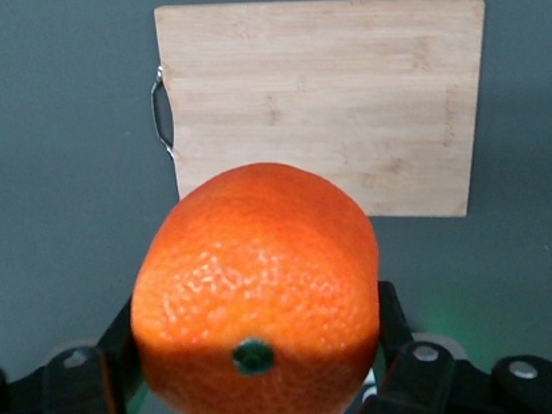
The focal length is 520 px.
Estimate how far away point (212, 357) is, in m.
0.117
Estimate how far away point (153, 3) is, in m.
0.536
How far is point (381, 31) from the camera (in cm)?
51.1
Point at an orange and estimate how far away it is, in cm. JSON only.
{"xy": [258, 316], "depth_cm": 11.5}
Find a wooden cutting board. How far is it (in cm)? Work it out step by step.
Location: (354, 93)
Edges: (171, 107), (475, 107)
Apparent span = 475 − 171 = 304 px
Actual span ≈ 32.3 cm
Distance from the camera = focal length × actual span / apparent span = 520 × 32.3 / 304 = 55.2 cm
